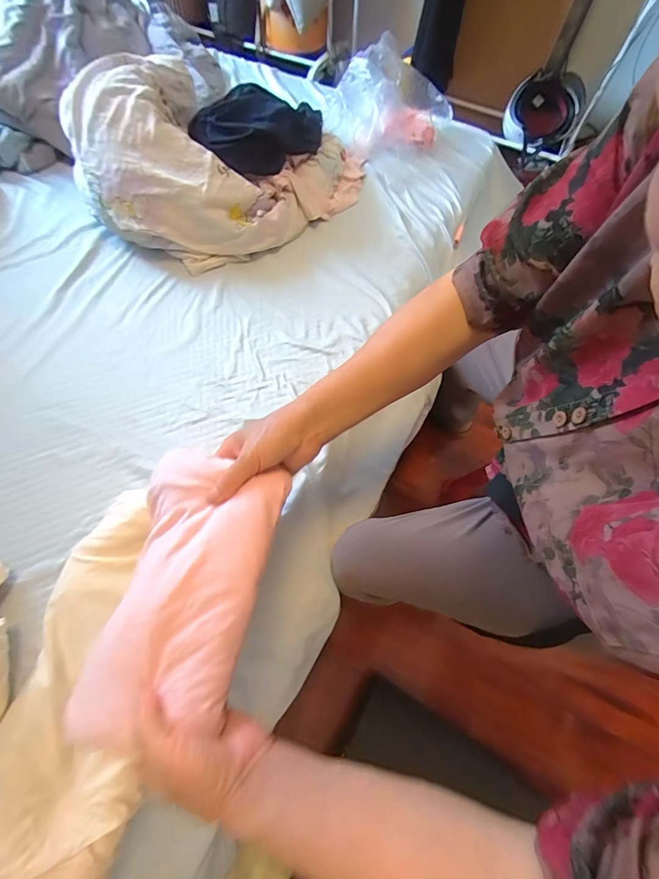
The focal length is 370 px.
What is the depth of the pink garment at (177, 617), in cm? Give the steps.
Endpoints: (209, 452), (121, 750)
Physical size: about 27.4 cm
Size in the image = sqrt((209 - 121)^2 + (750 - 452)^2) = 311 px
Distance = focal length * physical size / size in the image = 370 * 27.4 / 311 = 32.6 cm
